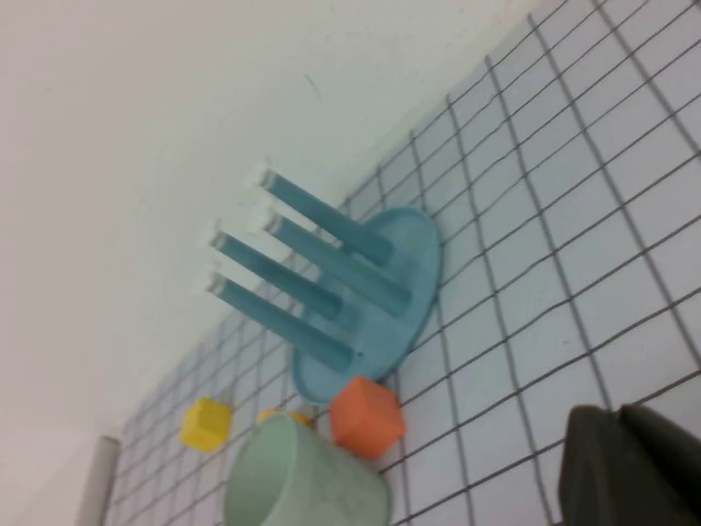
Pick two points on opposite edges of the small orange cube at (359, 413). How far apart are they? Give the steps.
Physical size: about 4.8 cm
Edges: (339, 393), (392, 446)
Size in the image = sqrt((392 - 339)^2 + (446 - 393)^2) = 75 px
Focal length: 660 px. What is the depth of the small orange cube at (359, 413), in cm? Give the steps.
Depth = focal length * physical size / size in the image = 660 * 4.8 / 75 = 42.2 cm
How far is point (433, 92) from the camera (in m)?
0.586
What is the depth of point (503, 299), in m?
0.413
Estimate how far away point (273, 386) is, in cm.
59.8
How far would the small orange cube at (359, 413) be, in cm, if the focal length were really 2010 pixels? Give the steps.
Depth = focal length * physical size / size in the image = 2010 * 4.8 / 75 = 128.6 cm
